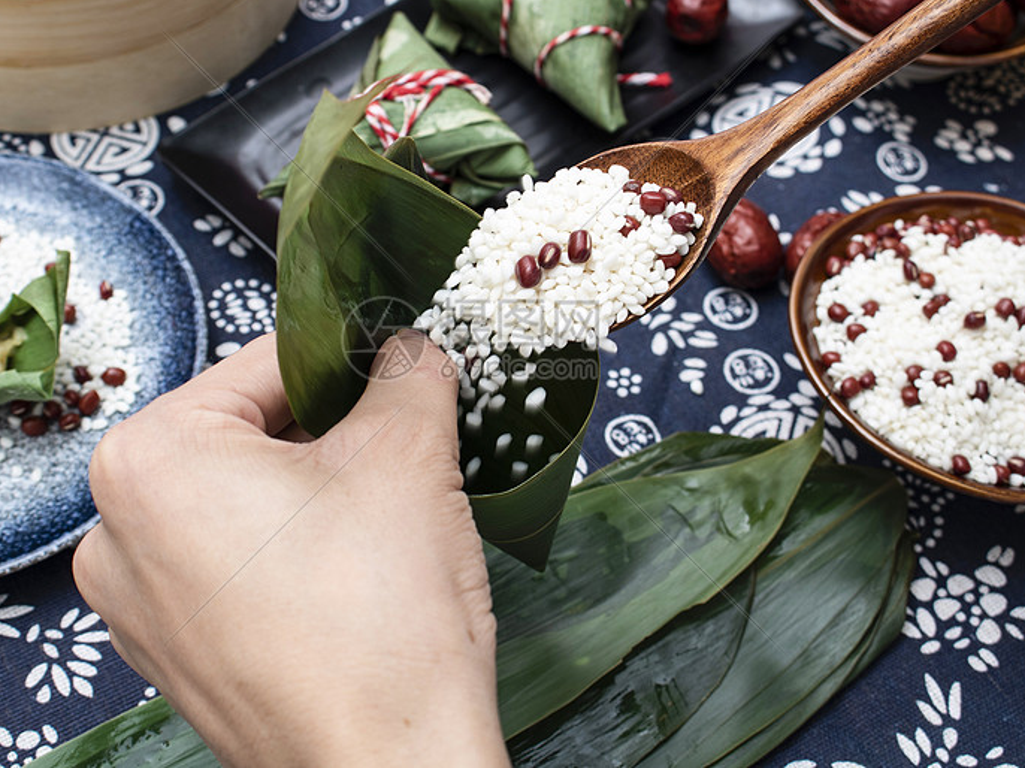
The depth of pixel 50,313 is 39.4 cm.
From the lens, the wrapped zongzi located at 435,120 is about 44.3 cm away.
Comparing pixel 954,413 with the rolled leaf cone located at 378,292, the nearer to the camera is the rolled leaf cone located at 378,292.
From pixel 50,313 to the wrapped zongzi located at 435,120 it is 14.3 cm.
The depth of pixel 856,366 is 39.2 cm.
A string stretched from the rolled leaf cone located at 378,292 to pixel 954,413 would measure 17.8 cm.
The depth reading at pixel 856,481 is 40.0 cm.
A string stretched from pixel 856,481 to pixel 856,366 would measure 3.7 cm.
